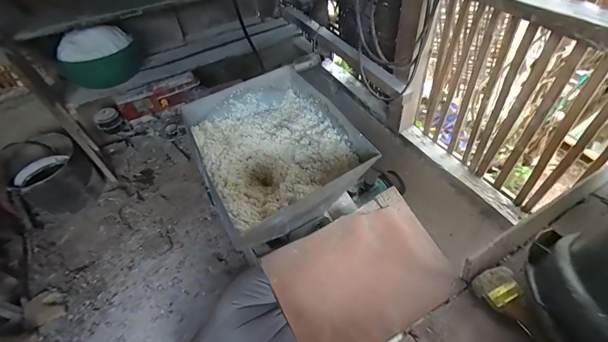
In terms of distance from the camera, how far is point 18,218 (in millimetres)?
1786

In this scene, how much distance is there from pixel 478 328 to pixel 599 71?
684mm

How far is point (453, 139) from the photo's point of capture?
123.3 centimetres

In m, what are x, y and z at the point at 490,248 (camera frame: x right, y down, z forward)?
(0.339, 0.140, 0.566)

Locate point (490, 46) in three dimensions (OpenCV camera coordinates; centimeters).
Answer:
(57.2, -38.1, 95.7)

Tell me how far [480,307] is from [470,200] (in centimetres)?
74.9

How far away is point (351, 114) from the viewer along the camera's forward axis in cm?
166.7

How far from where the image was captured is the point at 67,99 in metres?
1.554

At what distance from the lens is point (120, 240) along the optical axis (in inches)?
68.34

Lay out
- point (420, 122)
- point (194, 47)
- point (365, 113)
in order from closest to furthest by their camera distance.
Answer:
point (420, 122) < point (365, 113) < point (194, 47)

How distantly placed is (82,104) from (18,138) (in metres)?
0.757

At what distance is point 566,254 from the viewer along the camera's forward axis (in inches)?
18.26

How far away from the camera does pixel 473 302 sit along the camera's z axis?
1.803ft

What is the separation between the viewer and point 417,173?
132.5 centimetres

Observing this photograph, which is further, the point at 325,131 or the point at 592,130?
the point at 592,130

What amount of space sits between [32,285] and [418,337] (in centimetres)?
191.6

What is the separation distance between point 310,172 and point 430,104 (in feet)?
3.146

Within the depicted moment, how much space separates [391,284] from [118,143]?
82.38 inches

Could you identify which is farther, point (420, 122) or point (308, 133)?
point (420, 122)

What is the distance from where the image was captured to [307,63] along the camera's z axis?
1.541m

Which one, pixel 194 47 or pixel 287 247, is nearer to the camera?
pixel 287 247

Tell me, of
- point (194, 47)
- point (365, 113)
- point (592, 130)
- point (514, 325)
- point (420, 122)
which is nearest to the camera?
point (514, 325)

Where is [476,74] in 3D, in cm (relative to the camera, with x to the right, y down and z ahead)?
(56.5, -31.4, 102.1)
